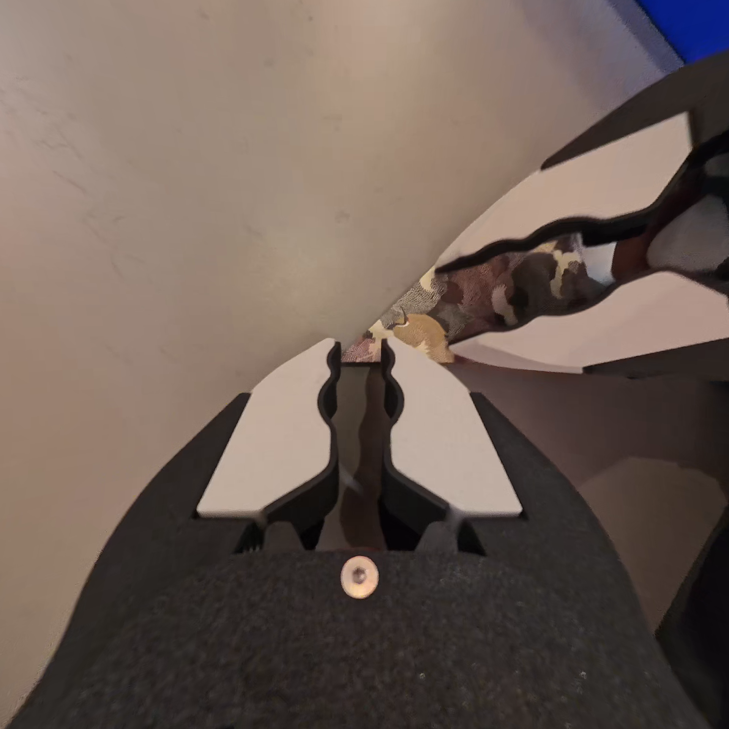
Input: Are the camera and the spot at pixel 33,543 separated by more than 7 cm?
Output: yes
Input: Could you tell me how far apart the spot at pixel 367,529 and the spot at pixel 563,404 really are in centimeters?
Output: 13 cm
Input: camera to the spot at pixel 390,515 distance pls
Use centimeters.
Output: 14 cm
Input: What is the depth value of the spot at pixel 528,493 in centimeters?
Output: 7 cm
